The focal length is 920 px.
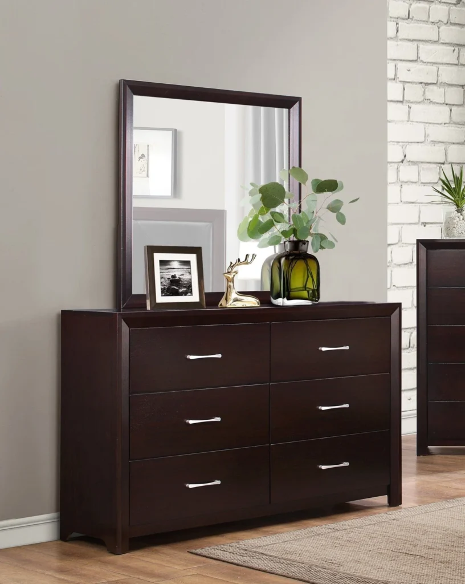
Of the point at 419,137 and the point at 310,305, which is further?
the point at 419,137

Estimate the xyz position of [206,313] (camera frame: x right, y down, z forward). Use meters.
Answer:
(-0.08, 0.07, 2.88)

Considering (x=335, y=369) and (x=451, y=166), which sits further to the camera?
(x=451, y=166)

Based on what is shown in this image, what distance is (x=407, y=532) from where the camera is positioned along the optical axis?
2934 millimetres

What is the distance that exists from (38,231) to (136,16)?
85 centimetres

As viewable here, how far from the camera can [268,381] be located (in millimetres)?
3025

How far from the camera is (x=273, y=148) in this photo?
11.5 feet

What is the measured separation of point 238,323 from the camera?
296cm

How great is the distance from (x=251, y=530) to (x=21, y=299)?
1063 mm

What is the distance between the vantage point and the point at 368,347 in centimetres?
327

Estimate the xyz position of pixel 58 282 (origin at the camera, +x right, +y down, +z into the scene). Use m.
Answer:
(-0.57, -0.03, 3.02)

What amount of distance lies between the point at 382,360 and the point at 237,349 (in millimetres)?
633

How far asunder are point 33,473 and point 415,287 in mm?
2591

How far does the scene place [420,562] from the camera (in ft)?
8.57

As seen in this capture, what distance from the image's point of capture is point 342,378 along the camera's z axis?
3201 mm

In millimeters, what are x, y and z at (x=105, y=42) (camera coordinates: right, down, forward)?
(-431, -848, 3123)

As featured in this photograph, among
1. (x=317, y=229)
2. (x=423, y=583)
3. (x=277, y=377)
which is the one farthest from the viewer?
(x=317, y=229)

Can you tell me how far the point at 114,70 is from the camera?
10.3 ft

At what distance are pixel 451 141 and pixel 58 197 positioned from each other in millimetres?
2663

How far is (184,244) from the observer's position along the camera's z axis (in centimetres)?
323

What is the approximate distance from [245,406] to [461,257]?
5.50 ft

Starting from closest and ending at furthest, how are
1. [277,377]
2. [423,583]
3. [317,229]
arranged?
[423,583] < [277,377] < [317,229]
